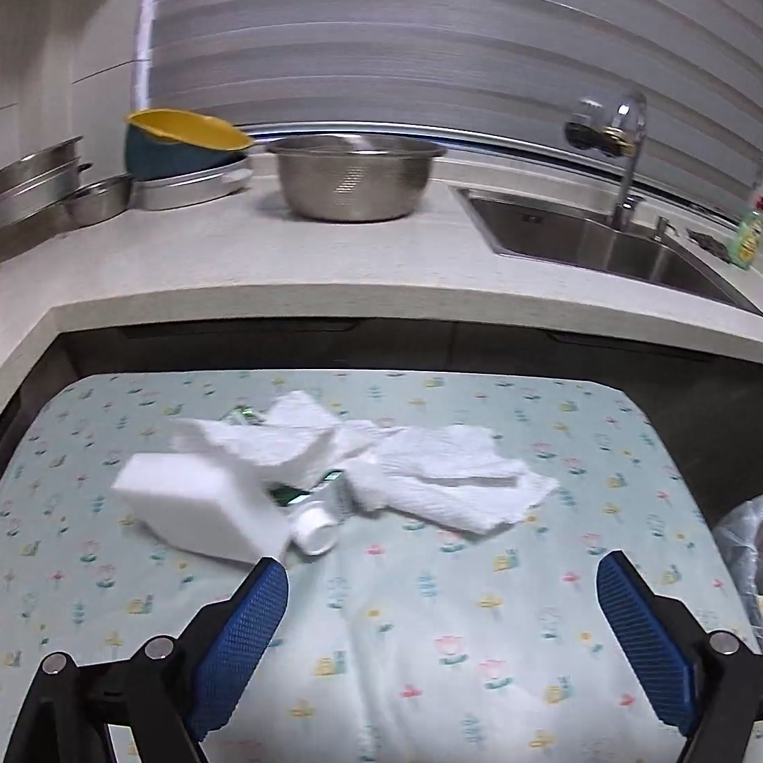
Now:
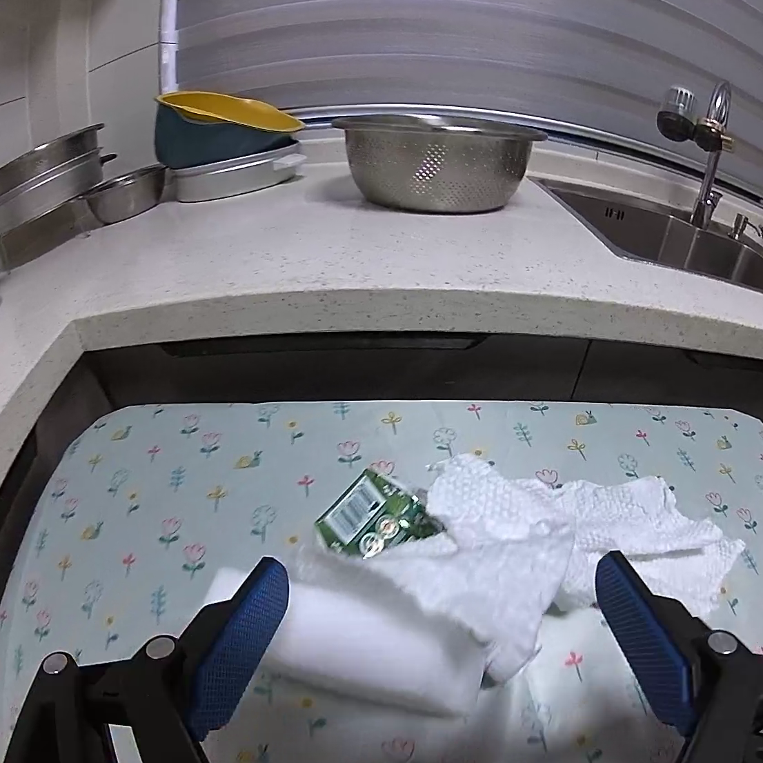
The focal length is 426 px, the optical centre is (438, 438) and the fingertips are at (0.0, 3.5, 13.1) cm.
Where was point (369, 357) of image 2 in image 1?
[273, 337]
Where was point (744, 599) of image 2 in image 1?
[555, 529]
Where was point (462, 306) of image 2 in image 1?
[339, 296]
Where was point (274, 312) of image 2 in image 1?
[203, 302]
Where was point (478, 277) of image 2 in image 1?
[356, 273]
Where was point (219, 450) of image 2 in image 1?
[154, 404]
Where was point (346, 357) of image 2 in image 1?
[254, 338]
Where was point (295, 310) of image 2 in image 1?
[217, 301]
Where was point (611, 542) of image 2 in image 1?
[419, 466]
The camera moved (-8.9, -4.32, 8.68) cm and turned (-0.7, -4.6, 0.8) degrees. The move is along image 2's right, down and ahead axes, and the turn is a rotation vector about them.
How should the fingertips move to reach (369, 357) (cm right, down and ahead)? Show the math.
Same point in image 1: (273, 337)
Lens distortion: too large to triangulate
Depth by eye: about 35.3 cm
Right of the camera: about -5.9 cm
Down from the camera: about -6.9 cm
From the fingertips = (right, down, depth) - fingertips = (-5.9, -6.9, 35.3) - (0.0, 3.5, 13.1) = (-5.9, -10.4, 22.2) cm
Would closing now pinch that exact spot? no
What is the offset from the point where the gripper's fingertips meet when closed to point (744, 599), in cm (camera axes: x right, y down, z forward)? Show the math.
Same point in image 1: (555, 529)
Lens distortion: too large to triangulate
Depth by eye: about 21.2 cm
Right of the camera: about 20.2 cm
Down from the camera: about 10.7 cm
From the fingertips = (right, down, depth) - fingertips = (20.2, 10.7, 21.2) - (0.0, 3.5, 13.1) = (20.2, 7.2, 8.1) cm
Would closing now pinch that exact spot? no
